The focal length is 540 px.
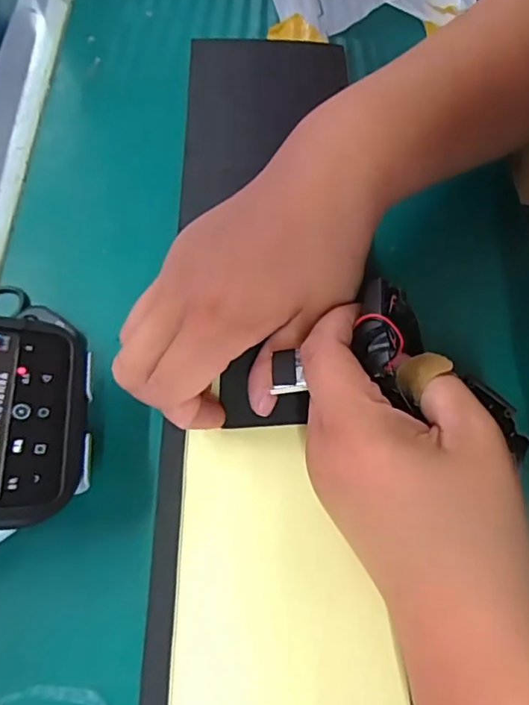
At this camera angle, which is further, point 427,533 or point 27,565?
point 27,565

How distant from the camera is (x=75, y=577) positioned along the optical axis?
0.817 ft

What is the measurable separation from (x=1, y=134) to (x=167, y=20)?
0.145 metres

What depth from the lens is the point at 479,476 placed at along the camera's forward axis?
0.602ft

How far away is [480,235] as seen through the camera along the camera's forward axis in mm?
293

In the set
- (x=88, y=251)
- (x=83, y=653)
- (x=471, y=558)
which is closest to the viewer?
(x=471, y=558)

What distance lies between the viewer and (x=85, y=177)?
337mm

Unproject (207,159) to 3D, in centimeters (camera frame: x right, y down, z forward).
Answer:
(-3.3, -12.4, 33.6)

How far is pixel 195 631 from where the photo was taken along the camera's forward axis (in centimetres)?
26.3

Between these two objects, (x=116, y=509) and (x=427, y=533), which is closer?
(x=427, y=533)

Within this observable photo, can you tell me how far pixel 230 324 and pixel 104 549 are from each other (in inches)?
4.47

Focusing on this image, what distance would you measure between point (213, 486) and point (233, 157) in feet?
0.648

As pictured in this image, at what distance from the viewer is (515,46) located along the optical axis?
229 millimetres

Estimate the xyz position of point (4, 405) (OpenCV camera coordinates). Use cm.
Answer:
(-9.9, 1.8, 23.4)

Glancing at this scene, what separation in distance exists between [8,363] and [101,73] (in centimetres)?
23.6

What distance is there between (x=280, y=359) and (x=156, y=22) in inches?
12.03

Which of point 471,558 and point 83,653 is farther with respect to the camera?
point 83,653

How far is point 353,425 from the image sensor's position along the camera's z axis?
0.189m

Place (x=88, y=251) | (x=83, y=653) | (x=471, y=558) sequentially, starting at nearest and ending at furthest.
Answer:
(x=471, y=558)
(x=83, y=653)
(x=88, y=251)

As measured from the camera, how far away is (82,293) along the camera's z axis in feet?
0.994

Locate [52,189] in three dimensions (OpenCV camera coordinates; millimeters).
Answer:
(-122, -100, 335)

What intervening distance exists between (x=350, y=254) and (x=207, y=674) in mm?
191

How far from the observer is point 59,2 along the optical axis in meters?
0.403
